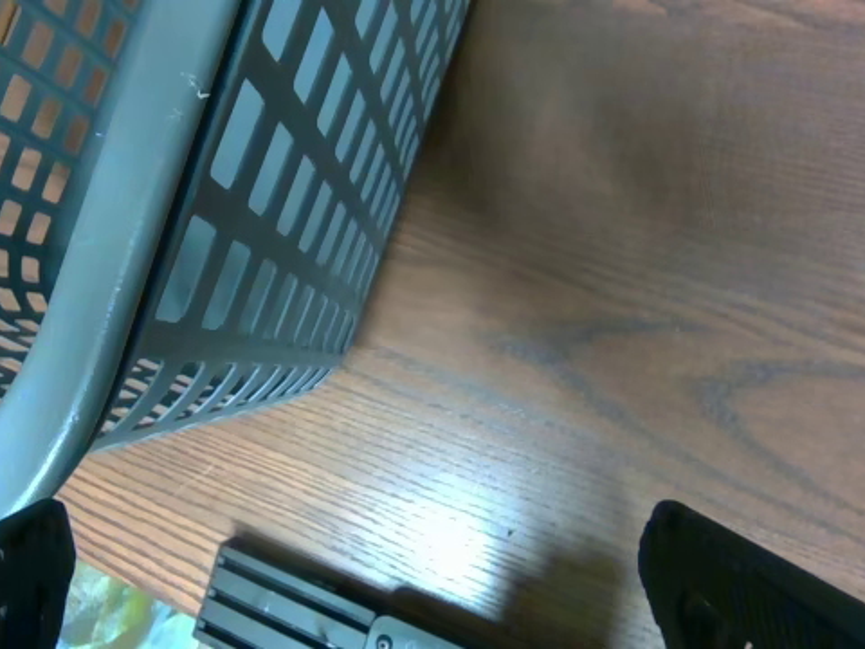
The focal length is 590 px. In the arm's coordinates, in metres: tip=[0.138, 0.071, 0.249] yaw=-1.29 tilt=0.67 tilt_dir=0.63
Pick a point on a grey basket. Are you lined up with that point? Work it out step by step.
Grey basket: at (78, 258)
Going straight down, the gripper lands at: (469, 457)
Error right in the image: about -0.048 m
Error up in the image: about 0.046 m
Image right, in the arm's axes = (cos(yaw), sin(yaw)) = (cos(-1.29), sin(-1.29)) = (0.277, -0.961)
Image up, in the arm's axes = (-sin(yaw), cos(yaw)) = (0.961, 0.277)
Move = error right * image right + error up * image up = -0.048 * (0.277, -0.961) + 0.046 * (0.961, 0.277) = (0.031, 0.059) m
Target = tip + move = (0.138, 0.071) + (0.031, 0.059) = (0.169, 0.130) m
Distance to move = sqrt(0.031^2 + 0.059^2) = 0.067 m
Lined up (within 0.02 m)? 0.067 >= 0.02, so no
